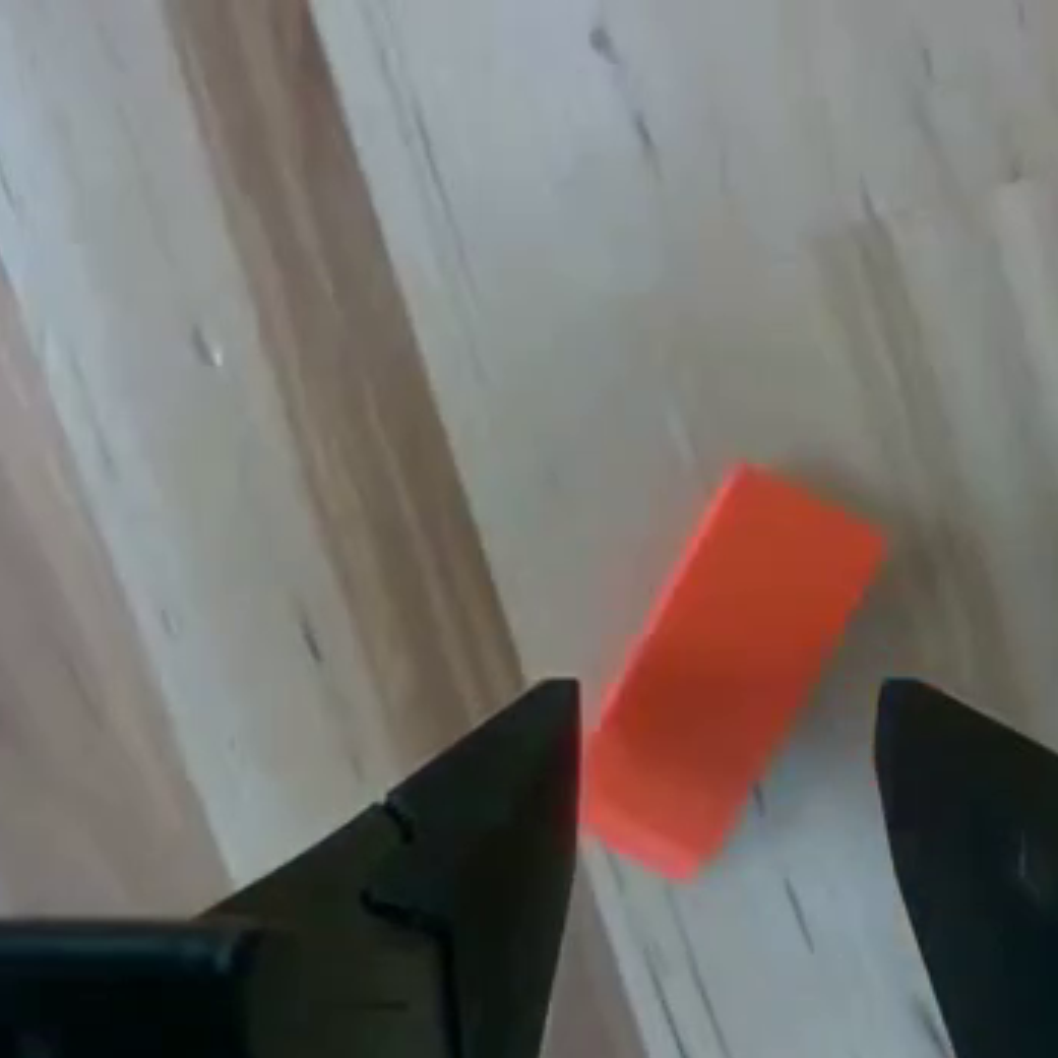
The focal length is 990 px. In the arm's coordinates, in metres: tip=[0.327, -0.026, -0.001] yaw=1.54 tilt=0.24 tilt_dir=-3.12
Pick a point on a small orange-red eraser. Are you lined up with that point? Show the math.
Small orange-red eraser: pixel (724, 702)
Going straight down, the gripper lands at: (741, 709)
Error right in the image ≈ -0.002 m
Error up in the image ≈ 0.001 m
Image right, in the arm's axes = (cos(yaw), sin(yaw)) = (cos(1.54), sin(1.54)) = (0.031, 1.000)
Image up, in the arm's axes = (-sin(yaw), cos(yaw)) = (-1.000, 0.031)
Move = error right × image right + error up × image up = -0.002 × (0.031, 1.000) + 0.001 × (-1.000, 0.031) = (-0.001, -0.002) m
New position = tip + move = (0.327, -0.026) + (-0.001, -0.002) = (0.326, -0.028) m
Distance to move = √((-0.001)² + (-0.002)²) = 0.002 m
Lined up (within 0.02 m)? 0.002 < 0.02, so yes
